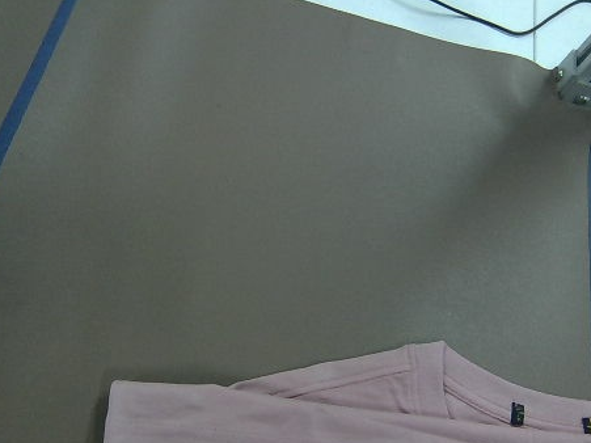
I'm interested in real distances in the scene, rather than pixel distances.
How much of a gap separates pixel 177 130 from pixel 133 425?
0.190 m

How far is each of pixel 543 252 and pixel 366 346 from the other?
0.146m

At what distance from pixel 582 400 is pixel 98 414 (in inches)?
11.26

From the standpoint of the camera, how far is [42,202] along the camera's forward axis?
0.361 meters

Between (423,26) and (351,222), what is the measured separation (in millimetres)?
321

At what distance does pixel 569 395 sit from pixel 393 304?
0.120 metres

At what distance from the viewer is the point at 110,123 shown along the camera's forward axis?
39.4cm

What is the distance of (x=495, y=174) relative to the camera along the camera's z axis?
43.7 centimetres

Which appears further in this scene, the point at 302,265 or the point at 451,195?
the point at 451,195

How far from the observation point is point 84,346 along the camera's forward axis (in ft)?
1.079

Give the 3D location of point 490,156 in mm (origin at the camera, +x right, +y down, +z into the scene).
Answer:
(140, -46, 444)

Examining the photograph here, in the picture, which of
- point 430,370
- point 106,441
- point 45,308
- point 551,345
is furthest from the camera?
point 551,345

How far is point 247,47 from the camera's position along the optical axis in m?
0.445

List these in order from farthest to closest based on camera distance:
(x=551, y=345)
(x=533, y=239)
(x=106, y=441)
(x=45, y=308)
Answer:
1. (x=533, y=239)
2. (x=551, y=345)
3. (x=45, y=308)
4. (x=106, y=441)

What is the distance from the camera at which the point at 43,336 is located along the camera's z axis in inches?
12.87

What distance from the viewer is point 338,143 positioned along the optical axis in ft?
1.388

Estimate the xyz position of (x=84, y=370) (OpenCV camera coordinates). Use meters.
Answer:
(-0.114, 0.080, 0.323)

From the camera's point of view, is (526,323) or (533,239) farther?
(533,239)

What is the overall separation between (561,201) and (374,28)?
19.0 cm

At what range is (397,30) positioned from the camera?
1.580ft

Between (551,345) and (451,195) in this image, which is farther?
(451,195)

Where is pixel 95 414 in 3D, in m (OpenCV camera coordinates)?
(-0.106, 0.102, 0.315)

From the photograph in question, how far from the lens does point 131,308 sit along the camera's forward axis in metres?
0.343
